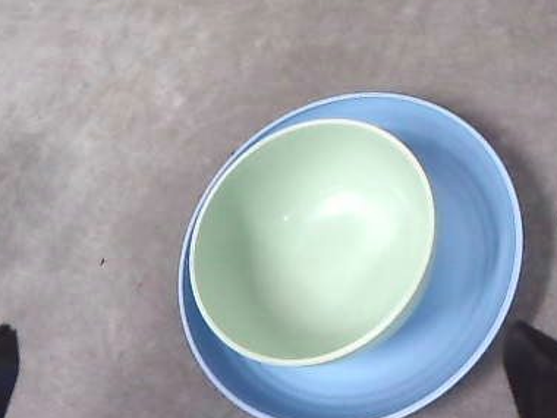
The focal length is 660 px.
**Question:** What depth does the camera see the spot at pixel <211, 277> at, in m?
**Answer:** 0.367 m.

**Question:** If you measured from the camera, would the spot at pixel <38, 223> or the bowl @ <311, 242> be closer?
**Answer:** The bowl @ <311, 242> is nearer the lens.

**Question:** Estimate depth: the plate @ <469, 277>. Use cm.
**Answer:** The plate @ <469, 277> sits about 35.1 cm away.

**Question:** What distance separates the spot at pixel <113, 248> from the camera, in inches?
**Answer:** The spot at pixel <113, 248> sits about 18.4 in away.

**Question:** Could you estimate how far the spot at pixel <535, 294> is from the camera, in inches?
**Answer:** It's 13.3 in away.

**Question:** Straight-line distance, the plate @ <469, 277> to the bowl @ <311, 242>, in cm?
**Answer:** Looks like 9.5 cm.

